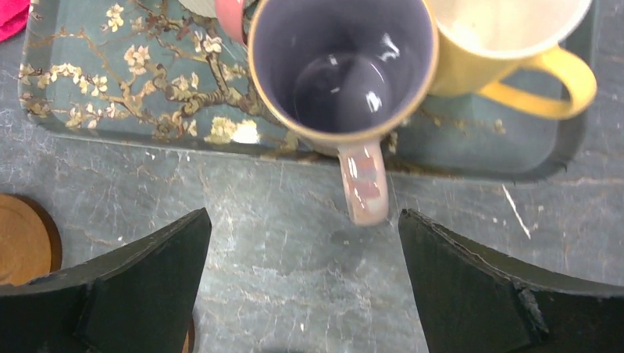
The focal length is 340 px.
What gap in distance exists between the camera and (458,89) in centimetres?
22.6

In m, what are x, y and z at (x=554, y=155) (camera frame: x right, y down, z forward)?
(0.180, -0.016, 0.251)

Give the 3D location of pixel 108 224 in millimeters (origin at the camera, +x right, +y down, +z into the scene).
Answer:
(-173, 41, 283)

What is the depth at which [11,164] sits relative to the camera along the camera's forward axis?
0.294 m

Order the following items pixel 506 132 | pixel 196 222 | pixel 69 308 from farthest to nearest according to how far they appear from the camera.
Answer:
pixel 506 132 → pixel 196 222 → pixel 69 308

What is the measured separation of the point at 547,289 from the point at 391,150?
206 millimetres

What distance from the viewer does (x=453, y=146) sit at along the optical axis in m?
0.260

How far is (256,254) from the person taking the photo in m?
0.271

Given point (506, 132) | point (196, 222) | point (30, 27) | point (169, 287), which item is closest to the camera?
point (169, 287)

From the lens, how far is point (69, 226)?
0.286 metres

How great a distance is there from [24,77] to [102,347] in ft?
1.017

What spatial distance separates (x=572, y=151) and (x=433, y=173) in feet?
0.318

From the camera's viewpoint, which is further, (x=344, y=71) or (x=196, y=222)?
(x=344, y=71)

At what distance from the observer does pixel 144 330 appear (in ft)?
0.290

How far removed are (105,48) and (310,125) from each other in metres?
0.193

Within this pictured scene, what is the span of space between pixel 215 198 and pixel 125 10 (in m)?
0.183

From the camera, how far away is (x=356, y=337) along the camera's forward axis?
26.0 centimetres

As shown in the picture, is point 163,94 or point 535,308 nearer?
point 535,308

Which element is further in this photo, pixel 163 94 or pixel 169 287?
pixel 163 94

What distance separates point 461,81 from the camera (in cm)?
20.8

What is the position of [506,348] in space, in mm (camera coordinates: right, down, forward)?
(41, 36, 71)

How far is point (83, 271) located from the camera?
0.079m

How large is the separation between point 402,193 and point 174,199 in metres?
0.186
